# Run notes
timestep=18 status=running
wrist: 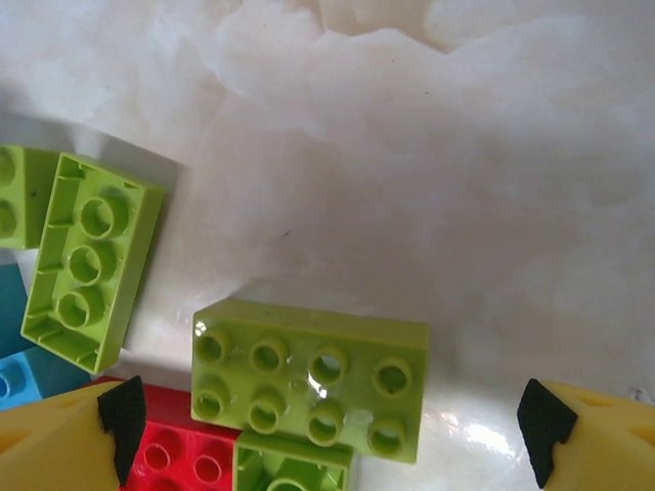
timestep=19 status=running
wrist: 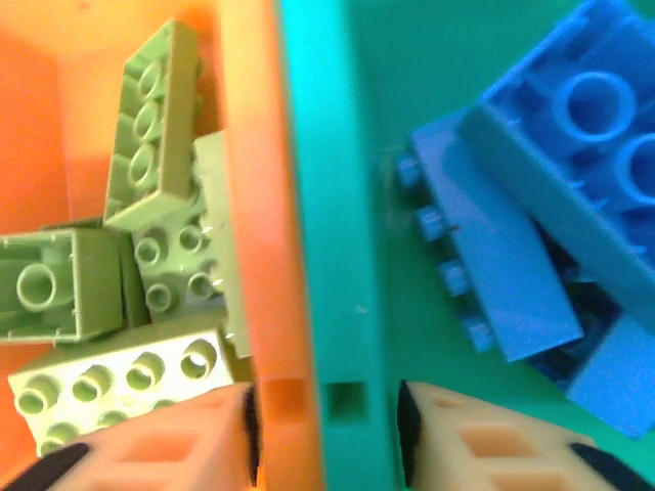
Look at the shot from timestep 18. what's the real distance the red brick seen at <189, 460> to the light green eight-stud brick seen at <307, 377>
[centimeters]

4.7 cm

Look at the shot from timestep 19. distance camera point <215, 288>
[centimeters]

13.2 cm

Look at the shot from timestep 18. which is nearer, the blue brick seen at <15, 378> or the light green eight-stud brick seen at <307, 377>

the light green eight-stud brick

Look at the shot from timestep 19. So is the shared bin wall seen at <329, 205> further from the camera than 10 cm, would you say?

no

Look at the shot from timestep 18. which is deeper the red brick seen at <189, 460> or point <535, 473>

the red brick seen at <189, 460>

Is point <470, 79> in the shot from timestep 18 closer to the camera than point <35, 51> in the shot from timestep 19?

yes

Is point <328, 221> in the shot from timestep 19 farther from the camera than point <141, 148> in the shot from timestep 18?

no

